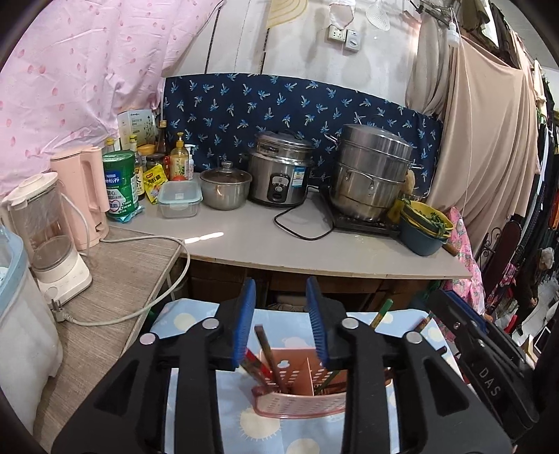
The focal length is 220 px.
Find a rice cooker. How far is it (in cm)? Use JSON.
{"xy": [280, 163], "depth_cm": 71.1}
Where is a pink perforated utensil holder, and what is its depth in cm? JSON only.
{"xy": [301, 371], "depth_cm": 24.1}
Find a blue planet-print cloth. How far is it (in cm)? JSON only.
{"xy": [292, 335], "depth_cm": 38.8}
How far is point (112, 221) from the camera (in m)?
0.532
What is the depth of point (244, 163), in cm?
100.3
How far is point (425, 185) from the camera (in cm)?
90.5
